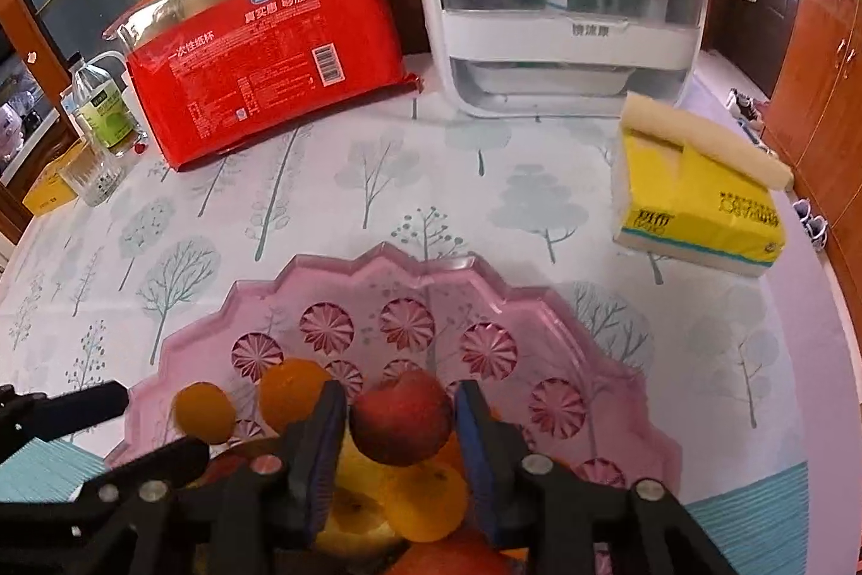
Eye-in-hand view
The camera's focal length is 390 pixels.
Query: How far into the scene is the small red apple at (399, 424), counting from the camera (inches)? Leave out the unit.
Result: 3.9
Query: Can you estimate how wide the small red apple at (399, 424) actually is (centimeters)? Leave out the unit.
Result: 3.0
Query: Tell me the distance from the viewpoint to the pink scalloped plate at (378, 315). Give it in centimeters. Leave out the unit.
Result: 19.7
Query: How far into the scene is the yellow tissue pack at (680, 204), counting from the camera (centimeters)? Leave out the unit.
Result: 19.2
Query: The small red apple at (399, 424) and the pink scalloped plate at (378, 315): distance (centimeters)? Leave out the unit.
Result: 10.0
